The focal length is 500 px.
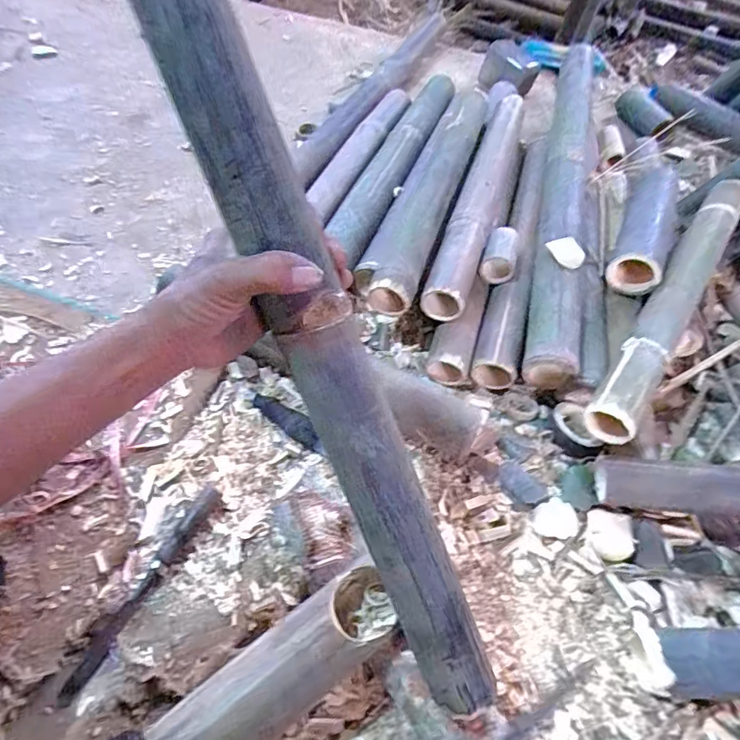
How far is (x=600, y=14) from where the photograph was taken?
6.860ft

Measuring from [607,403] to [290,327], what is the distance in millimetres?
460

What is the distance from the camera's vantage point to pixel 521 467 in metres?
0.702

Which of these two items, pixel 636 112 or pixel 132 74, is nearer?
pixel 132 74

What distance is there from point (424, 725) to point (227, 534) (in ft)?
0.937

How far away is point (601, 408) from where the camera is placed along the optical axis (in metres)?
0.641

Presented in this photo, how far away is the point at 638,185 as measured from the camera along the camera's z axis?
95.4cm

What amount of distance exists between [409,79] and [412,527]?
1243mm

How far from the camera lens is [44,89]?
42.21 inches

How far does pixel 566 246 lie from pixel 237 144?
2.019 feet

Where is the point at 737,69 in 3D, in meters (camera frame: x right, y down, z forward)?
(0.934, -0.768, 1.276)

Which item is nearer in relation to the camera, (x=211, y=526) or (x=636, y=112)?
(x=211, y=526)

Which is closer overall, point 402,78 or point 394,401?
point 394,401

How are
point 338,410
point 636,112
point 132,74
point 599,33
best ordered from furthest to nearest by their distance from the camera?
point 599,33 > point 636,112 > point 132,74 > point 338,410

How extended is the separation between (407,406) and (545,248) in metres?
0.370

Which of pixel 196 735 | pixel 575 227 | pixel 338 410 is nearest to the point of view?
pixel 338 410

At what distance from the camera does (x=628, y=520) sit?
2.151 feet

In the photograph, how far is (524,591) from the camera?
2.024ft

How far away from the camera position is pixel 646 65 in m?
1.979

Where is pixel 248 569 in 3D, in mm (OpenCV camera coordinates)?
(-141, 228, 588)

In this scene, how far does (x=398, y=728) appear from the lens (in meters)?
0.526

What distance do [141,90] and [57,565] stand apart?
1.033 m

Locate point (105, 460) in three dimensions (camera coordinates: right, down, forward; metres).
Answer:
(-0.340, 0.115, 0.640)
